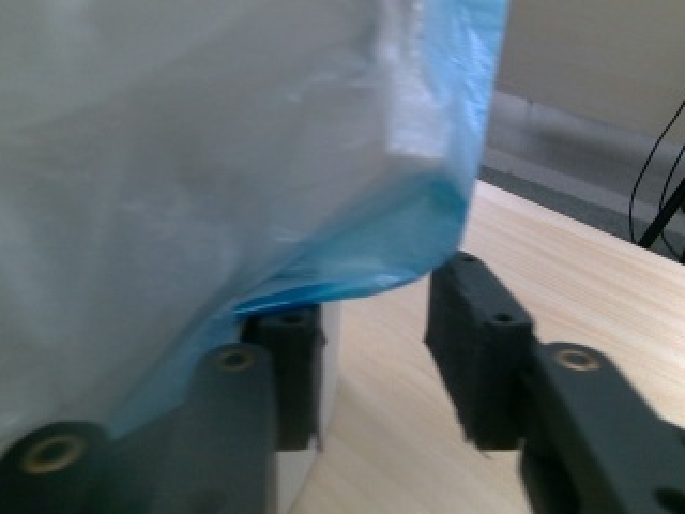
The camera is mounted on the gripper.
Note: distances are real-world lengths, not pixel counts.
How far would I have to move to get from the point at column 519, row 191 to the point at column 587, row 97 in a straight line? Answer in a sentence. -> It comes to 0.36m.
How far would I have to move to get from the point at column 544, row 352 to the point at column 574, row 243 in a straight line? Answer in a sentence. -> It comes to 0.28m.
How far would I have to move to get from the point at column 536, row 135 to the point at column 596, row 24 in a straight line? Answer in a sentence. -> It comes to 0.52m.
The point at column 596, row 24 or the point at column 482, row 463, which one's closer? Answer in a sentence. -> I'd say the point at column 482, row 463.
